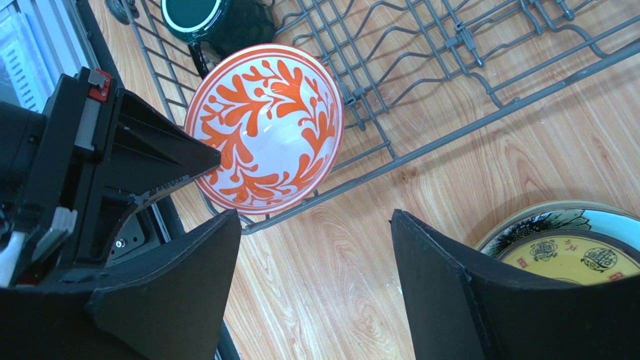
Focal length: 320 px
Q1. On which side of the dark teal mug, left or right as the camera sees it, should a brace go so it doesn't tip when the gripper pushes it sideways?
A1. left

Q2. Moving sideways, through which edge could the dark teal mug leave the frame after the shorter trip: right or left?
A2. left

